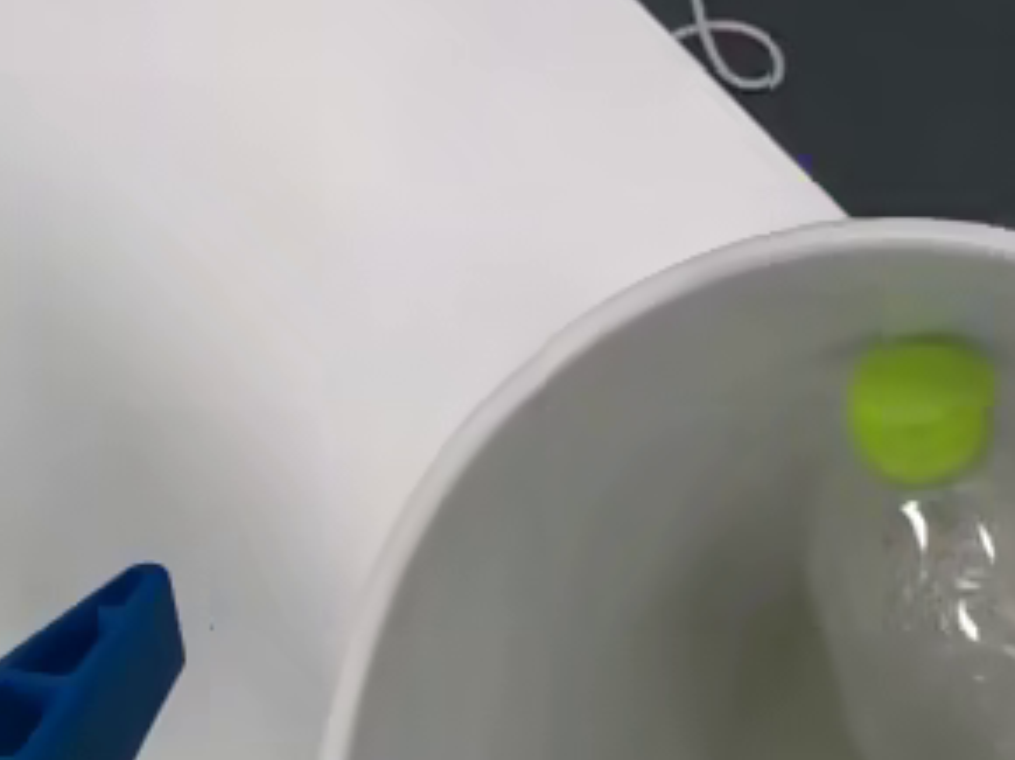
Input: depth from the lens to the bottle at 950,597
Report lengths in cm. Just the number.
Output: 42.3
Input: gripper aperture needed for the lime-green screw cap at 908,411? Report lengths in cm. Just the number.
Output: 3.0
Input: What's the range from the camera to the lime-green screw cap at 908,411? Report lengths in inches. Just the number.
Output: 11.2
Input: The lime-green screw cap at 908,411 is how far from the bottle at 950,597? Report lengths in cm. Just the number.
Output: 16.3
